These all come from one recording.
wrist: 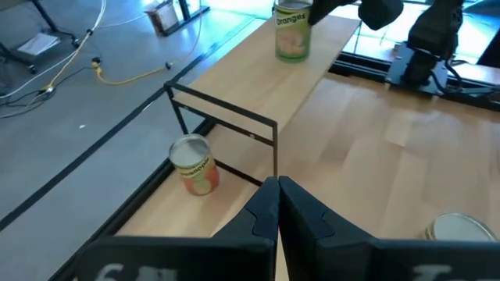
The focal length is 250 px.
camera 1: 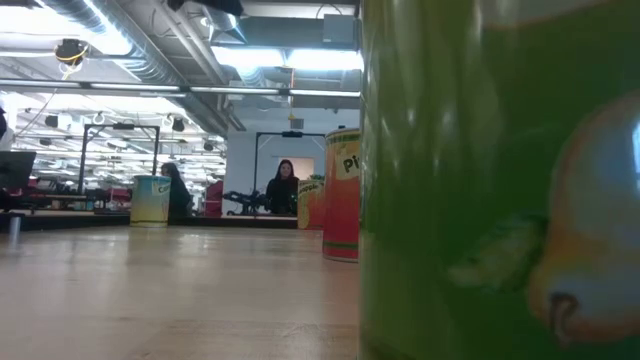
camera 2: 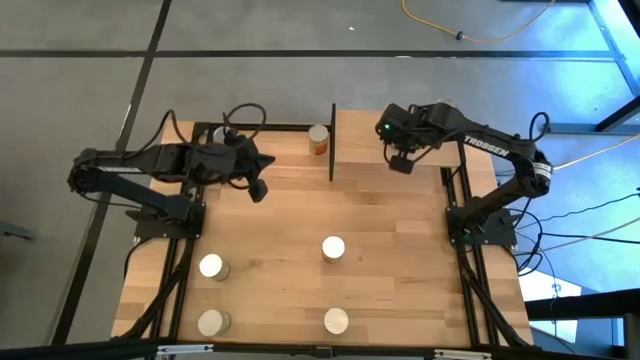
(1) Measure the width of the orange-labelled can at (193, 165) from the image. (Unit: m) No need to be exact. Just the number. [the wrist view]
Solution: 0.06
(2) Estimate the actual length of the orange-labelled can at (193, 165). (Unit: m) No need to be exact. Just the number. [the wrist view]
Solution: 0.11
